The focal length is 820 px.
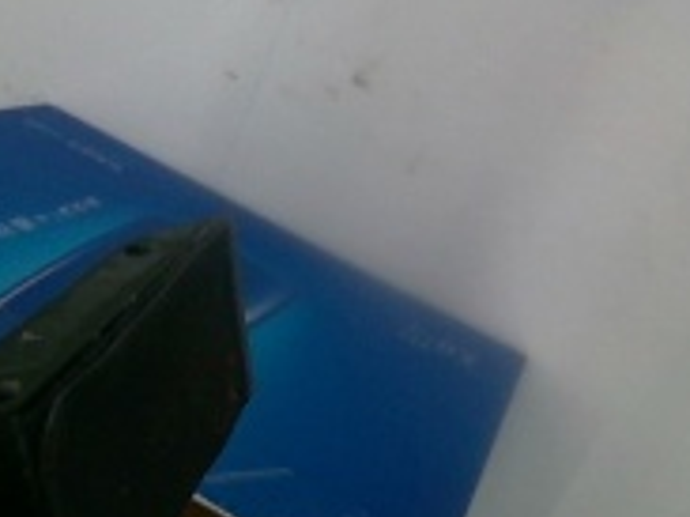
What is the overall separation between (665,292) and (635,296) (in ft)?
0.04

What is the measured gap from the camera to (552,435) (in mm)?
359

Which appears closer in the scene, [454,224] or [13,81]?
[454,224]

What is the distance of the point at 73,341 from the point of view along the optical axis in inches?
3.05

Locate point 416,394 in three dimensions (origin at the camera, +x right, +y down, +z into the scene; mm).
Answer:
(27, 49, 299)

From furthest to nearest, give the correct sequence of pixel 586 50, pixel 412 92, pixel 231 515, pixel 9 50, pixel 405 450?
pixel 9 50, pixel 412 92, pixel 586 50, pixel 405 450, pixel 231 515

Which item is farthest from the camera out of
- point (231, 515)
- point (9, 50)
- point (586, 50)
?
point (9, 50)

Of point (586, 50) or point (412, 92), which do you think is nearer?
point (586, 50)

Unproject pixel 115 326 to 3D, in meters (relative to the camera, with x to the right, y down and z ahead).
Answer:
(-0.020, 0.006, 0.080)

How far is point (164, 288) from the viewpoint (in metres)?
0.09

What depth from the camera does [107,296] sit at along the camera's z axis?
0.280 ft

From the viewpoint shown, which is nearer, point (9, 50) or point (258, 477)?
point (258, 477)

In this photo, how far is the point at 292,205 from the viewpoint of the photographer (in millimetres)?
370

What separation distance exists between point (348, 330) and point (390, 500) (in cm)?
8.7

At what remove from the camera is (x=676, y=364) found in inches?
12.97

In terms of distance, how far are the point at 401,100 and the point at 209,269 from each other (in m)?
0.26

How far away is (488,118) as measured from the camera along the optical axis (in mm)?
328

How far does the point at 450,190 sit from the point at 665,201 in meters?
0.09

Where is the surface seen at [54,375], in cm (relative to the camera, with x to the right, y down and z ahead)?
(-2.3, 0.9, 7.2)

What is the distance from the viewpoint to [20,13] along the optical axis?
0.39m

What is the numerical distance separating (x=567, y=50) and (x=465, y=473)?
0.538 feet

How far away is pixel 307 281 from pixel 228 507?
132 millimetres

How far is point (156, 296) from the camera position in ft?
0.28
